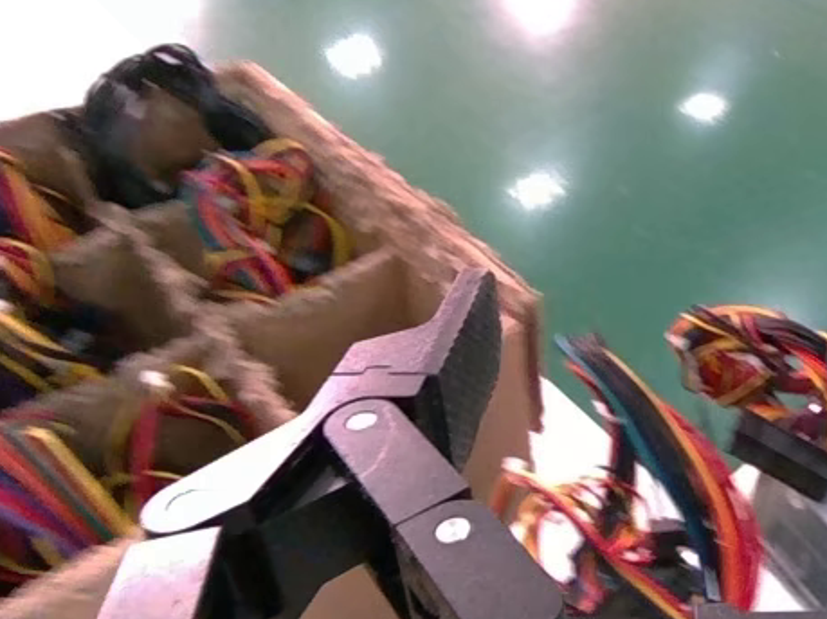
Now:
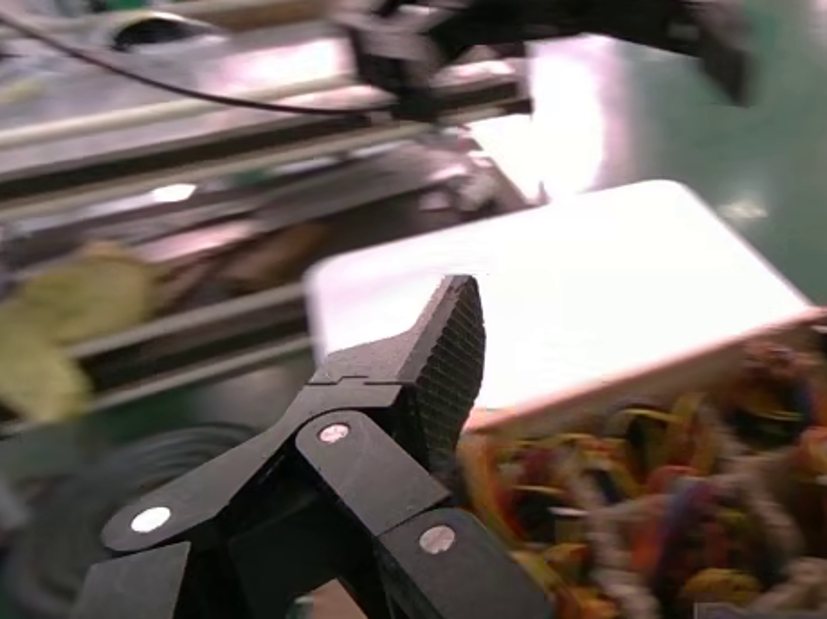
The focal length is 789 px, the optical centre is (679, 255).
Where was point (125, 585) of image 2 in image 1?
on the gripper
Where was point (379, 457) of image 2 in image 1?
on the gripper
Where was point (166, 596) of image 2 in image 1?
on the gripper
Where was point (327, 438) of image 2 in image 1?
on the gripper
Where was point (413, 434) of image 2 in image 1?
on the gripper
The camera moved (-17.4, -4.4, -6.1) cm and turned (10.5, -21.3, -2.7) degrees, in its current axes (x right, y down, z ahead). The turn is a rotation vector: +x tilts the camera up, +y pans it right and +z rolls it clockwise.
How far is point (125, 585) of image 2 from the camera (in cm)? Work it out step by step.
Same point in image 1: it moves with the camera, so can't triangulate
Depth by eye ≈ 7.5 cm
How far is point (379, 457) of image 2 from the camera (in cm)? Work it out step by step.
Same point in image 1: it moves with the camera, so can't triangulate
Depth by eye ≈ 9.4 cm
